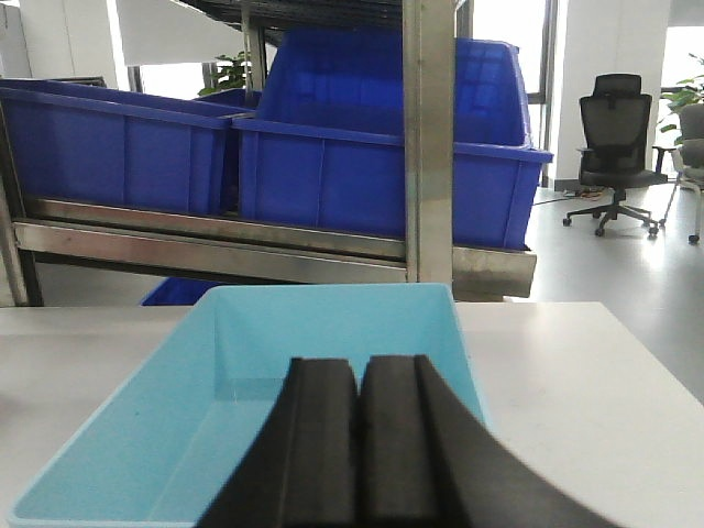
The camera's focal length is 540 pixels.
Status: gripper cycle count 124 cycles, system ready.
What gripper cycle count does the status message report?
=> The status message reports a gripper cycle count of 124 cycles.
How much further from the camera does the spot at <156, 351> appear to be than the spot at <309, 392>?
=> 32.7 cm.
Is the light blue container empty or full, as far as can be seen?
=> The visible part of the light blue container is empty.
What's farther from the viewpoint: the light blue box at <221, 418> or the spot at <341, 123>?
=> The spot at <341, 123>.
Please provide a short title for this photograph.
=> Robot Gripper at a Workstation
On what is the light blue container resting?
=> On the pale tabletop
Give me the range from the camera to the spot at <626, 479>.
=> 42.9 cm.
